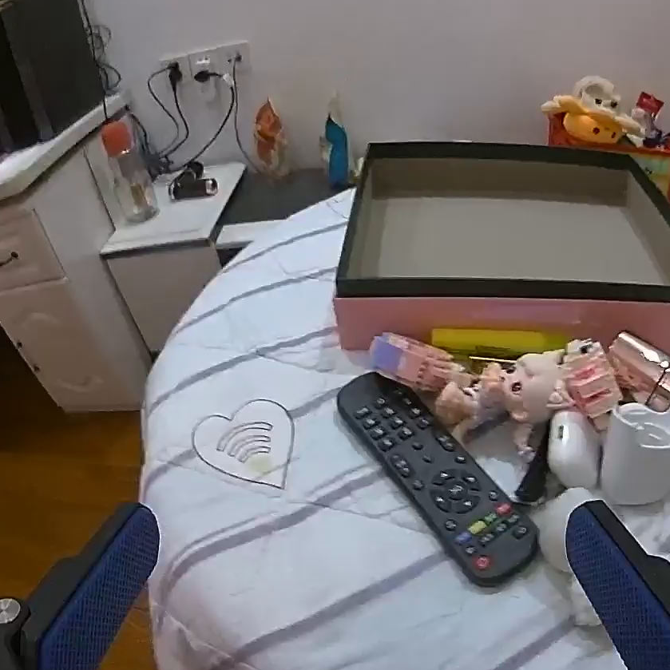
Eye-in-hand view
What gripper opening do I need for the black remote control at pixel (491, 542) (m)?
0.041 meters
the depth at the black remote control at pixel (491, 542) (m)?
0.231 meters
